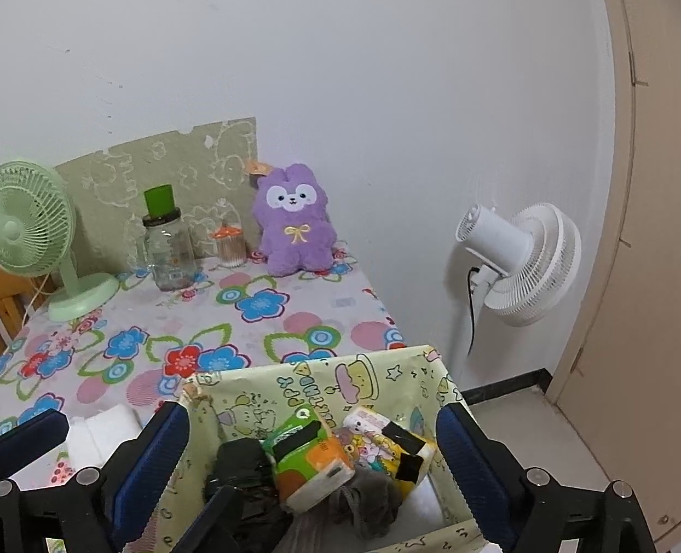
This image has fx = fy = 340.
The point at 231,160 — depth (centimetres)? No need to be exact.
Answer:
roughly 62 cm
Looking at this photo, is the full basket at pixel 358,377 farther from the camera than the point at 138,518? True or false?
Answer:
true
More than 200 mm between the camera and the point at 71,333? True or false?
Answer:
true
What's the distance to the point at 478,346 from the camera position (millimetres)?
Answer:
roughly 1015 mm
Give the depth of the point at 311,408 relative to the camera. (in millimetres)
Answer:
roughly 243 mm
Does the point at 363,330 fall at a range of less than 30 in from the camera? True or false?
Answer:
true
